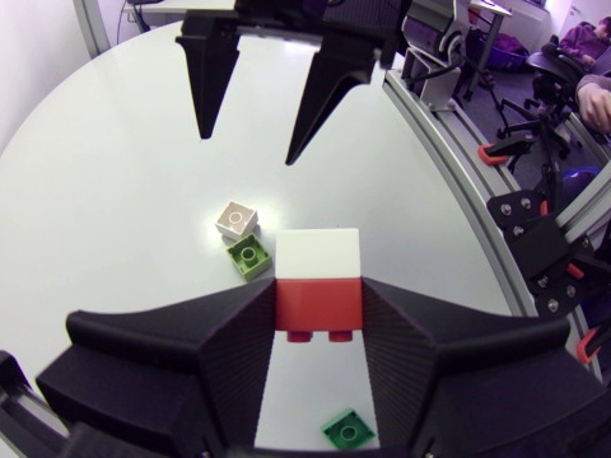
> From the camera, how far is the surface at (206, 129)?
It's 7.8 inches away.
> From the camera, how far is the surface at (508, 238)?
It's 9.7 inches away.
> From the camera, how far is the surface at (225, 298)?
It's 3.0 inches away.
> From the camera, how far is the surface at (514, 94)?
It's 66.7 inches away.
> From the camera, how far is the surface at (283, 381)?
It's 8.8 inches away.
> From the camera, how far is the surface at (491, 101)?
It's 64.4 inches away.
